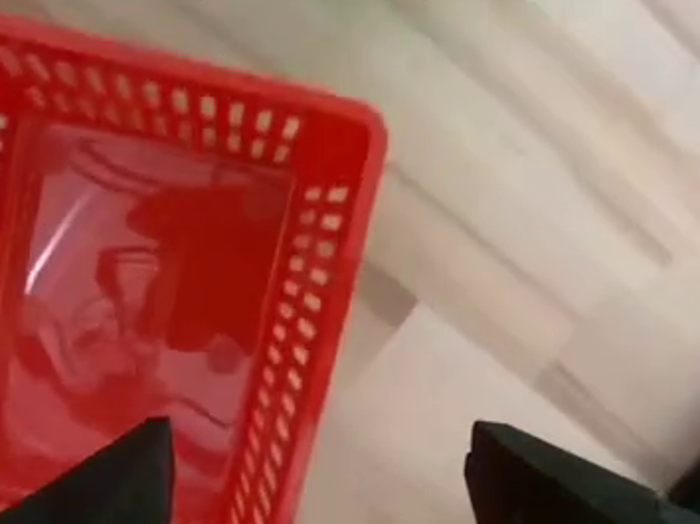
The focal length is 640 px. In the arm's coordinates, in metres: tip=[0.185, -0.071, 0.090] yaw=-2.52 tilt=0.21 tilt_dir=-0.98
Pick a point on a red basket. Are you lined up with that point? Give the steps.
Red basket: at (121, 188)
Going straight down, the gripper lands at: (307, 371)
Gap right in the picture: about -0.056 m
Gap up in the picture: about 0.047 m
Picture right, in the arm's axes = (cos(yaw), sin(yaw)) = (cos(-2.52), sin(-2.52)) = (-0.813, -0.582)
Picture up, in the arm's axes = (-sin(yaw), cos(yaw)) = (0.582, -0.813)
Move = gap right * picture right + gap up * picture up = -0.056 * (-0.813, -0.582) + 0.047 * (0.582, -0.813) = (0.073, -0.006) m
New position = tip + move = (0.185, -0.071) + (0.073, -0.006) = (0.258, -0.077) m
Distance to move = sqrt(0.073^2 + (-0.006)^2) = 0.073 m
Lined up (within 0.02 m)? 0.073 >= 0.02, so no
